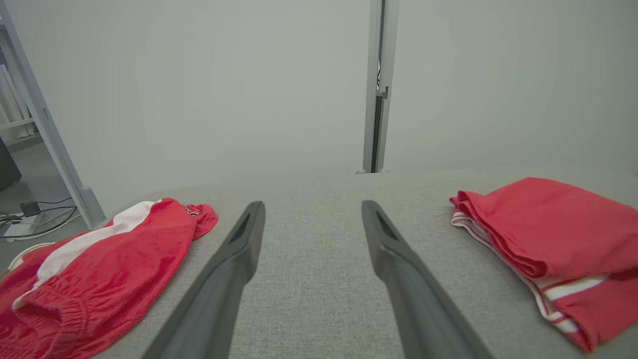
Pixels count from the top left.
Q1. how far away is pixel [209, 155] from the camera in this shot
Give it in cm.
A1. 77.5 cm.

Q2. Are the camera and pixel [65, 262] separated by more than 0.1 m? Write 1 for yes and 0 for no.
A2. 1

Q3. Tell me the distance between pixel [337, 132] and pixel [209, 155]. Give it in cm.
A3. Somewhere around 41.1 cm.

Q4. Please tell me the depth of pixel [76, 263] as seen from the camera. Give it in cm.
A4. It's 24.1 cm away.

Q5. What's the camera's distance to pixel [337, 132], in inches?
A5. Around 30.1 in.

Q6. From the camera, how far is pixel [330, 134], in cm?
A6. Estimated at 76.7 cm.

